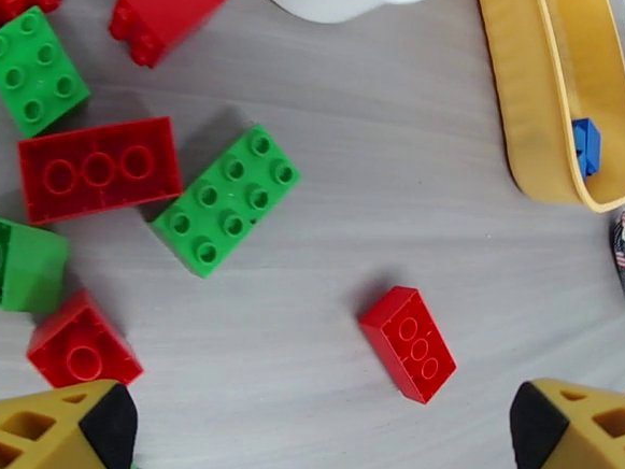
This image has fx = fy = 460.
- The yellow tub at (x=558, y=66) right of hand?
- yes
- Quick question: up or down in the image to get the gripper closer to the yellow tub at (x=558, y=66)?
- up
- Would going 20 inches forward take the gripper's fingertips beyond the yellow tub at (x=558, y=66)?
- yes
